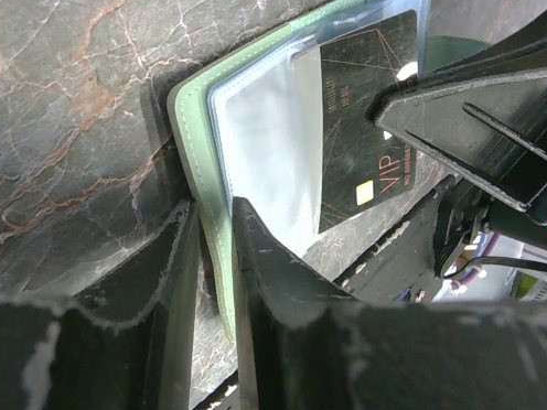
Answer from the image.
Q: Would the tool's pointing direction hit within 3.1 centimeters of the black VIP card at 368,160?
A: No
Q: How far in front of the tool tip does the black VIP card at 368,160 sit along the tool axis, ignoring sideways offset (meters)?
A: About 0.045 meters, forward only.
